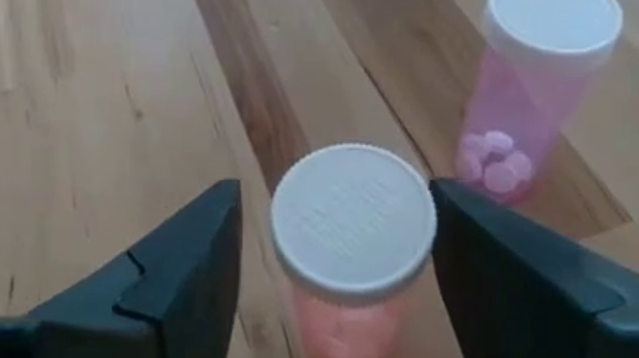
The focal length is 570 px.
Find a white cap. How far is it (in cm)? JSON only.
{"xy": [351, 201], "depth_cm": 8.9}
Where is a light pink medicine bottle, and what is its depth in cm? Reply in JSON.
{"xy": [552, 18], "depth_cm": 11.4}
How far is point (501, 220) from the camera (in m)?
0.09
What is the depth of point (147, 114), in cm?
18.3
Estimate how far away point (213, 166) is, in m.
0.17
